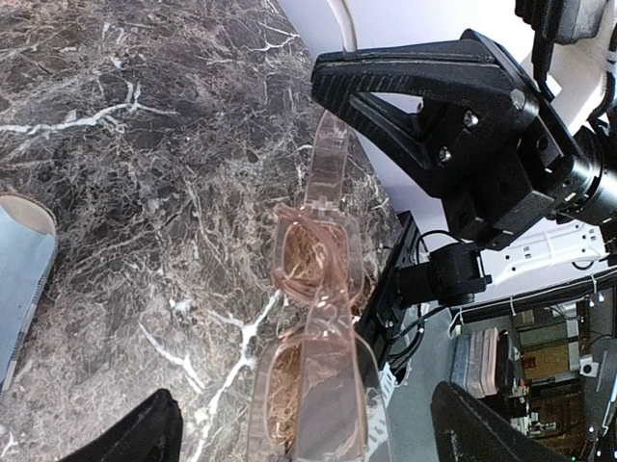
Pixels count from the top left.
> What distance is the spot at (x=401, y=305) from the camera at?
Approx. 48.9 centimetres
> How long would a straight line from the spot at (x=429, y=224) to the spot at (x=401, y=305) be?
Approx. 26.3 centimetres
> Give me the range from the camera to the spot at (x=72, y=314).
Approx. 16.9 centimetres
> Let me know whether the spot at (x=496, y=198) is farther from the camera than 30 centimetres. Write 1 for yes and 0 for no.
0
